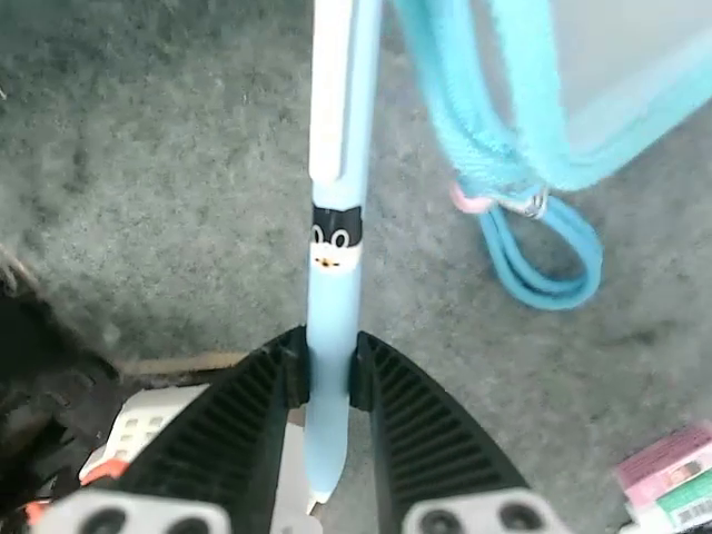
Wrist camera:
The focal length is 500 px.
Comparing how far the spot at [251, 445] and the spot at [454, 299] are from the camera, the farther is the spot at [454, 299].
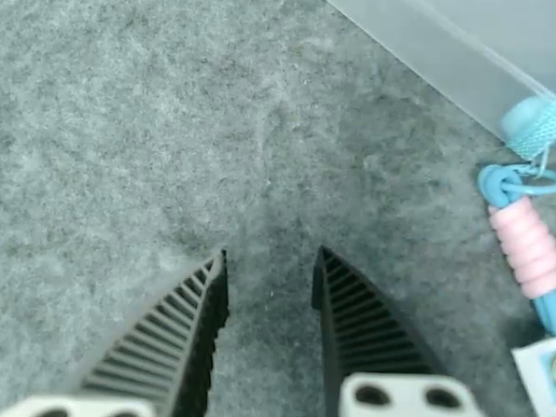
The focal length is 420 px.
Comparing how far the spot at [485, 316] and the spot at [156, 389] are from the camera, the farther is the spot at [485, 316].
